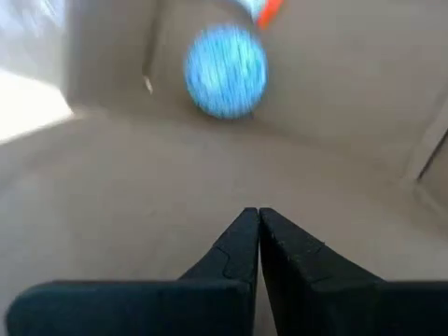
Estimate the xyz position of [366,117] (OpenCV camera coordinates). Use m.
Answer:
(0.118, -0.042, 0.246)

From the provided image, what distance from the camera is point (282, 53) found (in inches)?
9.67

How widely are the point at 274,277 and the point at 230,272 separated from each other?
0.091 feet

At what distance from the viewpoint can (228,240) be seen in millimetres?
78

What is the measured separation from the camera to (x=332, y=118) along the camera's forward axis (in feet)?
0.827

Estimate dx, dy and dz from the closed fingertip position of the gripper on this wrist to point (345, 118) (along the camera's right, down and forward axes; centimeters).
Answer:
(8.8, -6.1, 14.1)

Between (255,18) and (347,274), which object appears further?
(255,18)

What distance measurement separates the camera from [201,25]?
0.250m

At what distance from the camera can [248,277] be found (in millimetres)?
59

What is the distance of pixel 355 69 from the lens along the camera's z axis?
238 mm

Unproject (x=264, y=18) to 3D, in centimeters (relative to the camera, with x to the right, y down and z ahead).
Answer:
(3.2, -11.9, 24.0)

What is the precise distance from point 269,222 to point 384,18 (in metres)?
0.214

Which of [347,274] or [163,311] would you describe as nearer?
[163,311]

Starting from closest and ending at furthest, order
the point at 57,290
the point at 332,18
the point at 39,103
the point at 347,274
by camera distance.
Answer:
the point at 57,290 → the point at 347,274 → the point at 332,18 → the point at 39,103

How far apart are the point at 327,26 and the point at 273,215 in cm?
19.7

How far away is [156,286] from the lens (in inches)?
1.37

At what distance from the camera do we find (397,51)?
8.96 inches

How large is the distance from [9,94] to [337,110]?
1.061 ft

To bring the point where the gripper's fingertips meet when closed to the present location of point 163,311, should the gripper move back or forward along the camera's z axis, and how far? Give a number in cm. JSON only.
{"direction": "back", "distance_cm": 7.4}

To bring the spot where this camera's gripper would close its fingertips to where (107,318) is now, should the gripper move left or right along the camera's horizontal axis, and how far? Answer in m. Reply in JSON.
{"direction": "left", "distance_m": 0.027}

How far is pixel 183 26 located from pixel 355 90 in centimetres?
15.2

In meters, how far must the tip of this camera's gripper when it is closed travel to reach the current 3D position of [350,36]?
0.193

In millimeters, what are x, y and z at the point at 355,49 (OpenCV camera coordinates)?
(103, -93, 234)

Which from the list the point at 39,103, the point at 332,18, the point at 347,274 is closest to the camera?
the point at 347,274

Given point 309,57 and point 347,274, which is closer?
point 347,274

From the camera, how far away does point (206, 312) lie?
3.5 cm
